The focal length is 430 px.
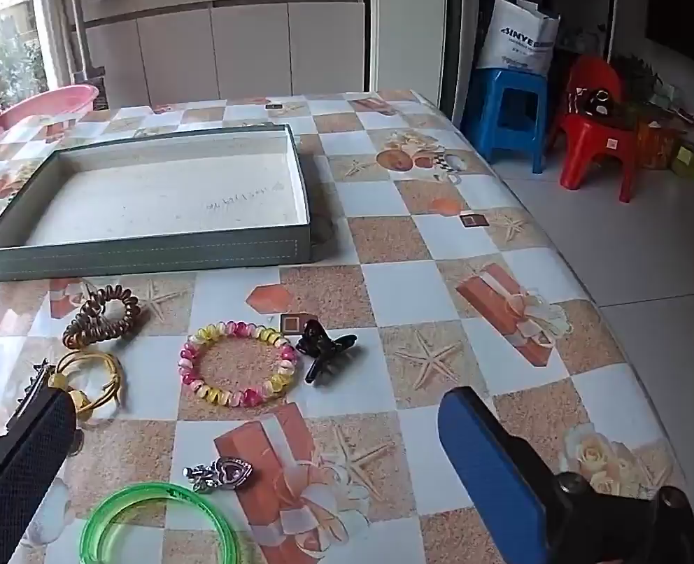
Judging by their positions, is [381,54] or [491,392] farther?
[381,54]

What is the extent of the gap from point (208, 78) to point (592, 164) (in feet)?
6.250

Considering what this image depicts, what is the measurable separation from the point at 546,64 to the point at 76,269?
1815 mm

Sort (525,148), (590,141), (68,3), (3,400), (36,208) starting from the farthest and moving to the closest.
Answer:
(525,148)
(590,141)
(68,3)
(36,208)
(3,400)

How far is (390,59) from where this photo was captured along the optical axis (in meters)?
1.416

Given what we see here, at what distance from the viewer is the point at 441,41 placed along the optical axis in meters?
1.384

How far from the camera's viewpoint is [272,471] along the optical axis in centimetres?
20.9

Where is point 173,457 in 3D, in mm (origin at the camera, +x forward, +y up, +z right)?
(206, -97, -90)

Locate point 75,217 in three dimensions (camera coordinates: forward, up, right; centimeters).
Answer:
(36.2, 6.4, -26.7)

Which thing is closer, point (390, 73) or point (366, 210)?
point (366, 210)

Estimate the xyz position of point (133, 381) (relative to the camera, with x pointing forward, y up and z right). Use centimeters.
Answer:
(23.9, -6.4, -13.0)

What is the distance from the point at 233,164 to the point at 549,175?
68.50 inches

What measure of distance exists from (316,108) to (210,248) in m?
0.375

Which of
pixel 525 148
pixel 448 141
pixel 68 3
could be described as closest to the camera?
pixel 448 141

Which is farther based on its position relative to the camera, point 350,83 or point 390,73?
point 350,83

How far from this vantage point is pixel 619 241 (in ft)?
4.748

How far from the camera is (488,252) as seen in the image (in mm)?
360

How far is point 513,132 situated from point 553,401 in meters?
1.704

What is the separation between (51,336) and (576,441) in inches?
14.22

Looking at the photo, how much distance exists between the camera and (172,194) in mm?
396

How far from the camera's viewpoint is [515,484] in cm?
7.4

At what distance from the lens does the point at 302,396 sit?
0.247 metres

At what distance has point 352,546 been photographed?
0.182 m
